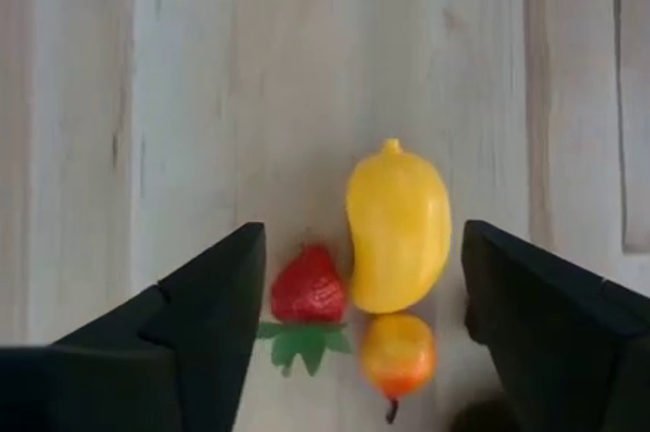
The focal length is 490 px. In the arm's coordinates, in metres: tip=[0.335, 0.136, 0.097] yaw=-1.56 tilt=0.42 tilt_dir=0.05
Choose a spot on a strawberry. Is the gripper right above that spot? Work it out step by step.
Strawberry: at (309, 289)
Where the gripper would land: (358, 227)
Offset right in the picture ≈ -0.019 m
Offset up in the picture ≈ -0.025 m
Picture right, in the arm's axes = (cos(yaw), sin(yaw)) = (cos(-1.56), sin(-1.56)) = (0.011, -1.000)
Picture up, in the arm's axes = (-sin(yaw), cos(yaw)) = (1.000, 0.011)
Move = offset right × picture right + offset up × picture up = -0.019 × (0.011, -1.000) + (-0.025) × (1.000, 0.011) = (-0.025, 0.019) m
Target = tip + move = (0.335, 0.136) + (-0.025, 0.019) = (0.310, 0.155) m
Distance to move = √((-0.025)² + 0.019²) = 0.031 m
Lined up (within 0.02 m)? 0.031 ≥ 0.02, so no
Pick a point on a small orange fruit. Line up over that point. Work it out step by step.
Small orange fruit: at (398, 350)
Where the gripper would land: (358, 227)
Offset right in the picture ≈ 0.016 m
Offset up in the picture ≈ -0.049 m
Picture right, in the arm's axes = (cos(yaw), sin(yaw)) = (cos(-1.56), sin(-1.56)) = (0.011, -1.000)
Picture up, in the arm's axes = (-sin(yaw), cos(yaw)) = (1.000, 0.011)
Move = offset right × picture right + offset up × picture up = 0.016 × (0.011, -1.000) + (-0.049) × (1.000, 0.011) = (-0.049, -0.017) m
Target = tip + move = (0.335, 0.136) + (-0.049, -0.017) = (0.286, 0.119) m
Distance to move = √((-0.049)² + (-0.017)²) = 0.052 m
Lined up already (within 0.02 m)? 0.052 ≥ 0.02, so no
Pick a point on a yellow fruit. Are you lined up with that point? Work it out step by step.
Yellow fruit: at (398, 228)
Where the gripper would land: (358, 227)
Offset right in the picture ≈ 0.015 m
Offset up in the picture ≈ 0.000 m
Picture right, in the arm's axes = (cos(yaw), sin(yaw)) = (cos(-1.56), sin(-1.56)) = (0.011, -1.000)
Picture up, in the arm's axes = (-sin(yaw), cos(yaw)) = (1.000, 0.011)
Move = offset right × picture right + offset up × picture up = 0.015 × (0.011, -1.000) + 0.000 × (1.000, 0.011) = (0.000, -0.015) m
Target = tip + move = (0.335, 0.136) + (0.000, -0.015) = (0.335, 0.121) m
Distance to move = √(0.000² + (-0.015)²) = 0.015 m
Lined up (within 0.02 m)? 0.015 < 0.02, so yes
